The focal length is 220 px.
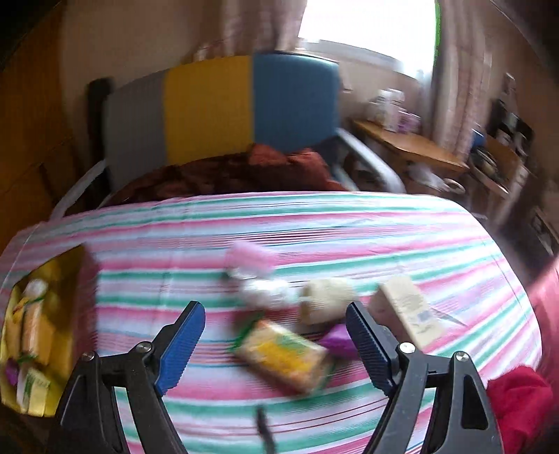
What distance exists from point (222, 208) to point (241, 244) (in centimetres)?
13.9

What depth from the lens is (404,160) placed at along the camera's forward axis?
2.325 feet

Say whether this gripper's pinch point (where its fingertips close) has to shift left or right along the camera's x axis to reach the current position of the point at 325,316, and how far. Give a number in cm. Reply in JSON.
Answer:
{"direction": "right", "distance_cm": 5.3}

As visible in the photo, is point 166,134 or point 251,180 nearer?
point 251,180

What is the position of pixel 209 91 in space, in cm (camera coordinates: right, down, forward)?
(-26.6, -62.3, 68.5)

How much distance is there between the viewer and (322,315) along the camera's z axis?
0.711ft

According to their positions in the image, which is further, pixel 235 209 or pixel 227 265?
pixel 235 209

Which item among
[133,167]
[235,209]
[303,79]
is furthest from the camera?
[133,167]

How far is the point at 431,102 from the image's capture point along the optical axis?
868 millimetres

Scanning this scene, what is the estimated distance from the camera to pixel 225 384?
0.185 metres

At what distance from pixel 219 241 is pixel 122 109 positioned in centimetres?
93.7

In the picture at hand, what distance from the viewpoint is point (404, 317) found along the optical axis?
19.0 cm

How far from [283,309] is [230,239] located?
0.484ft

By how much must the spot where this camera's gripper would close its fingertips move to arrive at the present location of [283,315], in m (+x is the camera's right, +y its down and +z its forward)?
(0.009, 0.051, 0.120)

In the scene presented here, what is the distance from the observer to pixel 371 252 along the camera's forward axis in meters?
0.326

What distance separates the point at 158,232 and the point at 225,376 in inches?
10.79

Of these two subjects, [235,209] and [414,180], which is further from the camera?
[414,180]

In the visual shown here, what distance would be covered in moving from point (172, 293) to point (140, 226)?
0.188 m

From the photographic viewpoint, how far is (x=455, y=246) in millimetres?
339

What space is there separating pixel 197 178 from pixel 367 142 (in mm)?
984

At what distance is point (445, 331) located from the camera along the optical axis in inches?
8.49

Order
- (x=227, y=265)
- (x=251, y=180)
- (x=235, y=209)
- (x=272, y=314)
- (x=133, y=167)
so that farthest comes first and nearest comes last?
(x=133, y=167) → (x=251, y=180) → (x=235, y=209) → (x=227, y=265) → (x=272, y=314)

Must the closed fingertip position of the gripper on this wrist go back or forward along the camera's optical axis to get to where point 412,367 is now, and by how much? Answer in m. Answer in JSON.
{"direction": "back", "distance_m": 0.073}

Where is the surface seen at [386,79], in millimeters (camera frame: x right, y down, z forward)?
(677, -995, 873)

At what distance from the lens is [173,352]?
7.3 cm

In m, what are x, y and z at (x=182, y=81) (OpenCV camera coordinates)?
(-0.387, -0.684, 0.647)

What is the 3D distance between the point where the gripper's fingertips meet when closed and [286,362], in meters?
0.103
